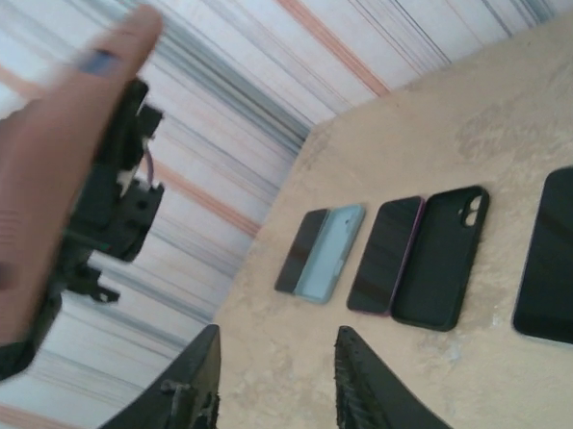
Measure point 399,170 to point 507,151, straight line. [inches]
5.9 in.

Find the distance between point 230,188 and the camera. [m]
0.863 m.

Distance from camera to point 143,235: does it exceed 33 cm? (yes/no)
No.

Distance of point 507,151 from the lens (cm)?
38.9 cm.

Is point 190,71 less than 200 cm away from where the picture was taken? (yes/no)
Yes.

